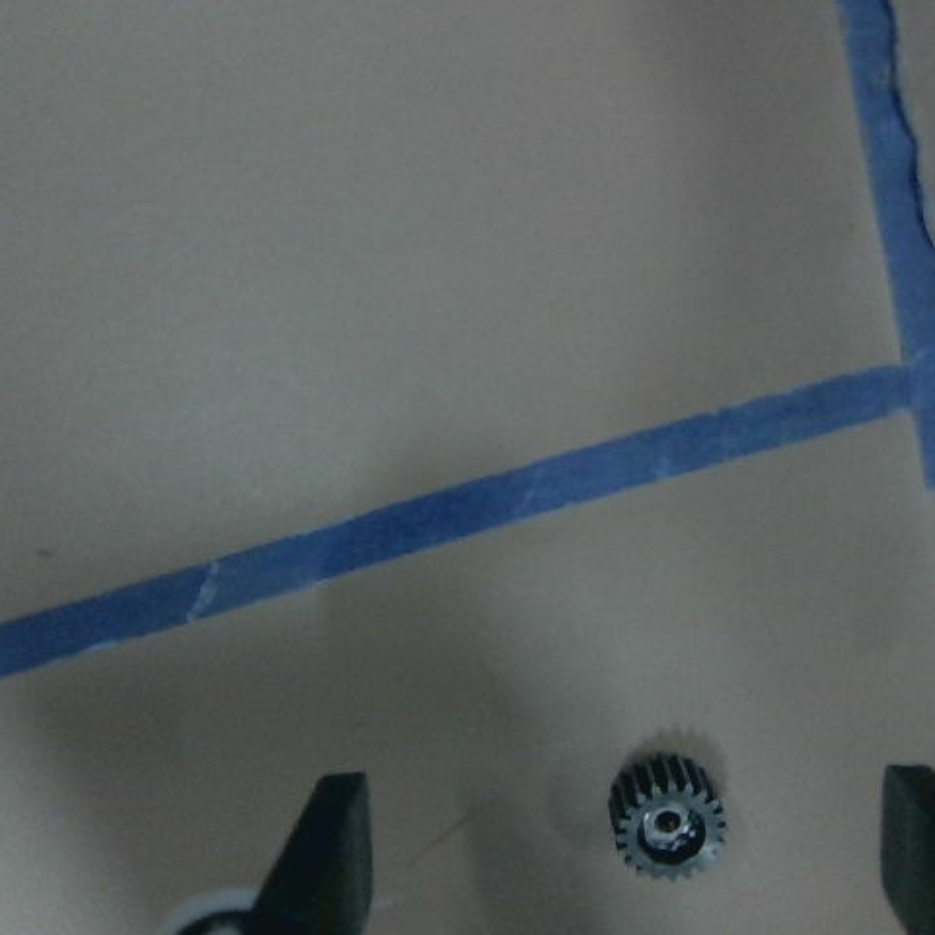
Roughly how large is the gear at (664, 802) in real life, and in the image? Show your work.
Real span: about 2.3 cm
Edge pixels: (655, 754), (679, 875)
Apparent span = sqrt((679 - 655)^2 + (875 - 754)^2) = 123 px
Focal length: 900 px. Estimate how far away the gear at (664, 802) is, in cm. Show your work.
Depth = focal length * real span / apparent span = 900 * 2.3 / 123 = 16.8 cm
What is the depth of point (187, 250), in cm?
15.2
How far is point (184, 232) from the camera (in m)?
0.152
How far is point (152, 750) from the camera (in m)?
0.172
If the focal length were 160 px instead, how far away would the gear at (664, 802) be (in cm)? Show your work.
Depth = focal length * real span / apparent span = 160 * 2.3 / 123 = 3.0 cm
